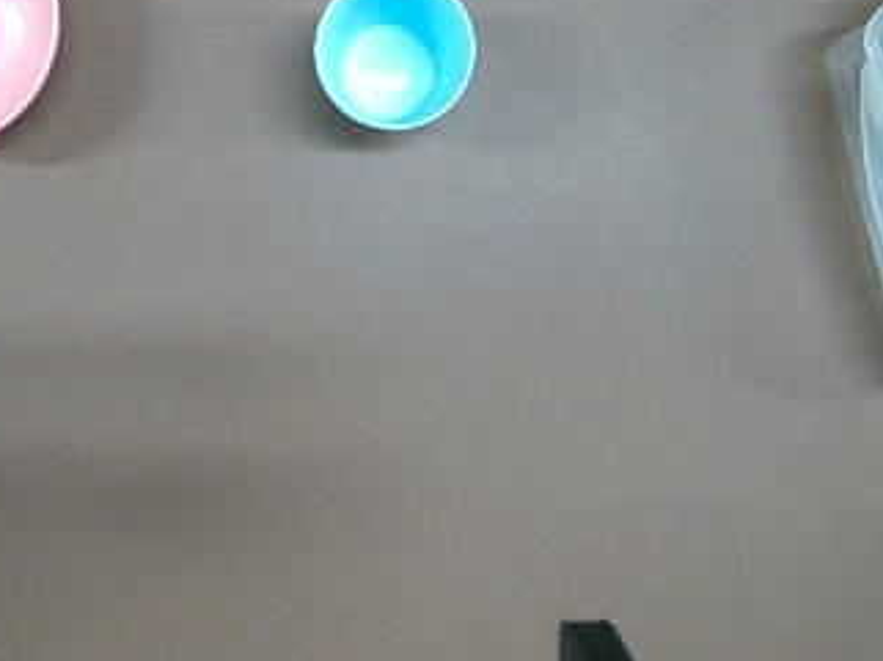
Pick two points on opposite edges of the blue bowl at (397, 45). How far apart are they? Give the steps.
Physical size ≈ 8.1 cm
Edge pixels: (314, 50), (474, 50)
Size in pixels = 474 - 314 = 160 px
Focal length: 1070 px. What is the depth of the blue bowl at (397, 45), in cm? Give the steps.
Depth = focal length * physical size / size in pixels = 1070 * 8.1 / 160 = 54.2 cm
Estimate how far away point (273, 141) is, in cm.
59.1
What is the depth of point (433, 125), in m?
0.589
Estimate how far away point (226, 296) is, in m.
0.594
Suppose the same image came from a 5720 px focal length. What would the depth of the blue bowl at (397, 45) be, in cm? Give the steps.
Depth = focal length * physical size / size in pixels = 5720 * 8.1 / 160 = 289.6 cm
